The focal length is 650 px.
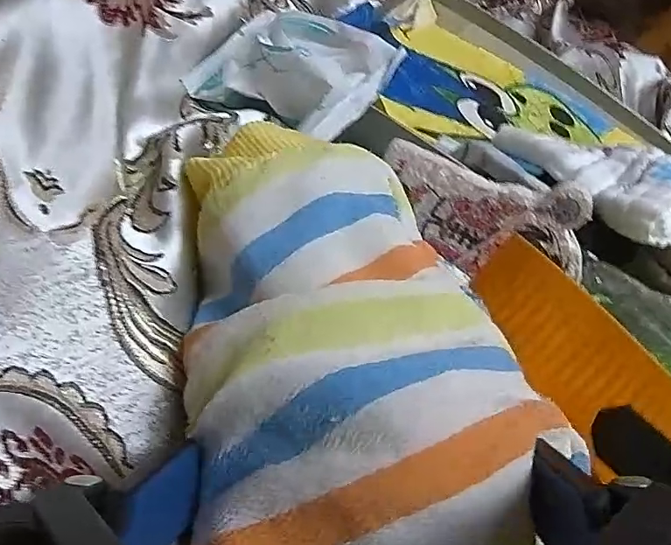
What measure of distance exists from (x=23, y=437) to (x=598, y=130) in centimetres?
52.0

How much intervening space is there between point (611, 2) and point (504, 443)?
2.820ft

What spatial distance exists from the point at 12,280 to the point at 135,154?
0.082m

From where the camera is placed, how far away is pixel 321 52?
0.969 feet

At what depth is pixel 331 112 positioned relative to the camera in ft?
0.959

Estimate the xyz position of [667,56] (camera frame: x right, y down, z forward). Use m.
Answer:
(0.444, -0.295, 0.768)

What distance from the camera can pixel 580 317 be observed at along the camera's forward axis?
0.670ft

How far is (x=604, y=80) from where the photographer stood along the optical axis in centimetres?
62.1

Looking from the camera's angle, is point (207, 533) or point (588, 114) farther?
point (588, 114)

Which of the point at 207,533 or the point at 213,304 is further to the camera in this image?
the point at 213,304

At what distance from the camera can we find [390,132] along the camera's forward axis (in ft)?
1.031

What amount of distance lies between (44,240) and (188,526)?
94mm

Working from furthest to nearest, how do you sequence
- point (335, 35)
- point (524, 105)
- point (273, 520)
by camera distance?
point (524, 105), point (335, 35), point (273, 520)

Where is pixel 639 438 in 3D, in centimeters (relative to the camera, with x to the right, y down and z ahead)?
(8.1, 4.4, 15.8)

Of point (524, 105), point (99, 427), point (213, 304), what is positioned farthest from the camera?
point (524, 105)

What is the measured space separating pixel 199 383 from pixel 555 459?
8.9 cm

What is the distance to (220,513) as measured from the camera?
125 mm

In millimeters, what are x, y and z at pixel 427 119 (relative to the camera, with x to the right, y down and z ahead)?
(61, -102, 426)

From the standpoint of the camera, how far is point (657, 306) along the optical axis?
304 mm

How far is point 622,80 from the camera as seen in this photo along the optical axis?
66.6 cm

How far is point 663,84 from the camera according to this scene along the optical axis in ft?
2.097

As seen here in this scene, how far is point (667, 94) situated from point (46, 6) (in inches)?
24.93

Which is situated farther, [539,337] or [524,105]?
[524,105]
